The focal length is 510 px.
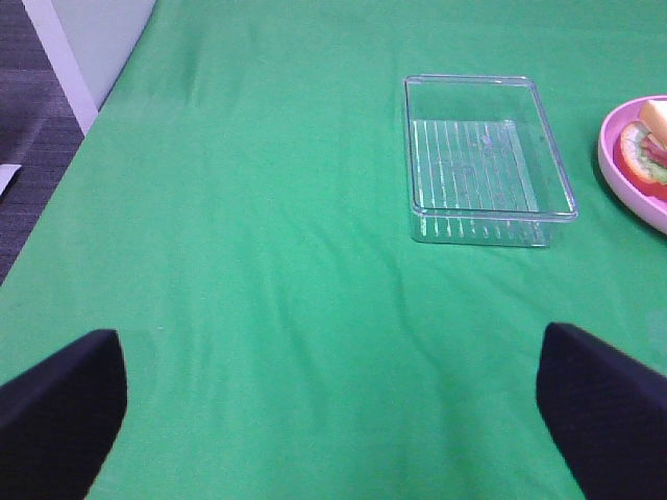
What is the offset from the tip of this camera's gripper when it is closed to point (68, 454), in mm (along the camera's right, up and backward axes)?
(-49, -11, 24)

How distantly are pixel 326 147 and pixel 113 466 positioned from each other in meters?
0.34

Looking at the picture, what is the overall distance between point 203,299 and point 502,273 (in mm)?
251

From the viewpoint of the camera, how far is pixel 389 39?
0.68m

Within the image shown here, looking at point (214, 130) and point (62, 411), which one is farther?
point (214, 130)

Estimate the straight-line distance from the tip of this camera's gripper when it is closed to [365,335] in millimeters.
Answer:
284

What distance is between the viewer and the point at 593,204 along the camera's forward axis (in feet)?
1.61

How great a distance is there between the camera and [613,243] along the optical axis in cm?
46.1

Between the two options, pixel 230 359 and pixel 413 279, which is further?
pixel 413 279

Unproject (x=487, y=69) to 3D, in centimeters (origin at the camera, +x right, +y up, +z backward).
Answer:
(19.1, 19.3, -63.4)

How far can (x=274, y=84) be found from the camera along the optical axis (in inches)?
23.99

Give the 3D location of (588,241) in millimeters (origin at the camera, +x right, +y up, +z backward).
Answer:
(229, -13, -462)

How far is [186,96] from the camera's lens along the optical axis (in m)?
0.59

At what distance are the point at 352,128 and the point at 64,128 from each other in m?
1.49

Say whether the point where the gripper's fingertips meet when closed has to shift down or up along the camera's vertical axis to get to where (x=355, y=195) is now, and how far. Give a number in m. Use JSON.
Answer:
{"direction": "up", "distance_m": 0.062}

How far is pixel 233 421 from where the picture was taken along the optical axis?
357 millimetres

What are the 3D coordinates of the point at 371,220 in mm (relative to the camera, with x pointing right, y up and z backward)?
(37, 6, -475)

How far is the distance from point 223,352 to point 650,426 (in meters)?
0.34

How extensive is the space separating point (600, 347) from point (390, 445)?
0.894 feet

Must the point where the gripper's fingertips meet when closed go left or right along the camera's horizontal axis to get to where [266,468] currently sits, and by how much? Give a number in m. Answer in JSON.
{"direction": "left", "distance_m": 0.042}

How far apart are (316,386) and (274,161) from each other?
0.792 feet

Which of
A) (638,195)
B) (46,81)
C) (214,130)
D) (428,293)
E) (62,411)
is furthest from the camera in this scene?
(46,81)

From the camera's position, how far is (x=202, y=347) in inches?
15.42

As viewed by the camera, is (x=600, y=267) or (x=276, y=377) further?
(x=600, y=267)

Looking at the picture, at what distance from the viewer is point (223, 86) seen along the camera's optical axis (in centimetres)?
60.5

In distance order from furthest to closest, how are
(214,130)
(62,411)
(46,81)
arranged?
1. (46,81)
2. (214,130)
3. (62,411)

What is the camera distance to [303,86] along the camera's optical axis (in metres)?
0.61
